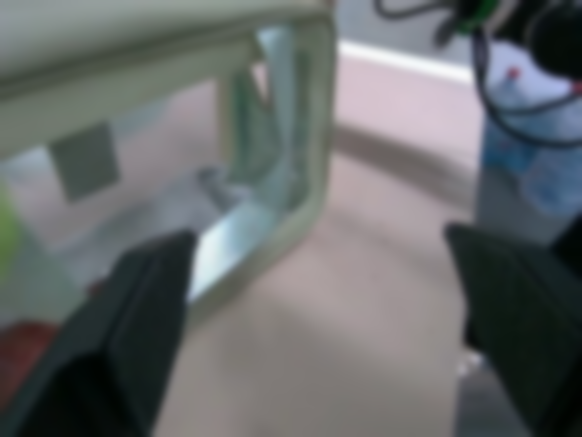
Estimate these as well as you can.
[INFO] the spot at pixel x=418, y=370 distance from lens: 20.3 centimetres.
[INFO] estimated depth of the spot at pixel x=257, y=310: 22.2 centimetres.
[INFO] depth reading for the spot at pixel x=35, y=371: 5.4 centimetres.
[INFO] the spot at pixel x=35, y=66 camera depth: 9.8 centimetres.
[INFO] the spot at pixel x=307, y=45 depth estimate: 19.6 centimetres.
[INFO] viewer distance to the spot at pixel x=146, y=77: 12.6 centimetres.
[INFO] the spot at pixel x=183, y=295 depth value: 8.9 centimetres.
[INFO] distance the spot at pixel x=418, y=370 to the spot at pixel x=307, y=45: 19.2 centimetres.
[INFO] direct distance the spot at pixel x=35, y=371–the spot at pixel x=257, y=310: 17.2 centimetres.
